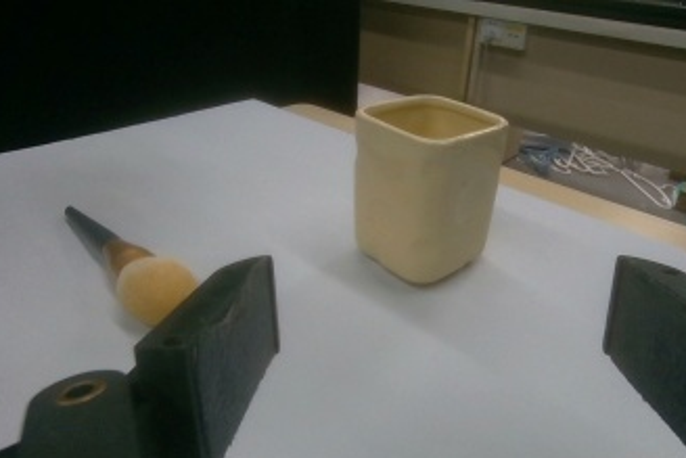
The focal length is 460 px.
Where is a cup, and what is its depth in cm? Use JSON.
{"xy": [450, 164], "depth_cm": 27.1}
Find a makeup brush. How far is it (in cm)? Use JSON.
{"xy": [153, 279], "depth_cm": 27.0}
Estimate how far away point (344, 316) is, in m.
0.294
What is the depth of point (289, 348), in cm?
26.9
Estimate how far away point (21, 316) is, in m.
0.277
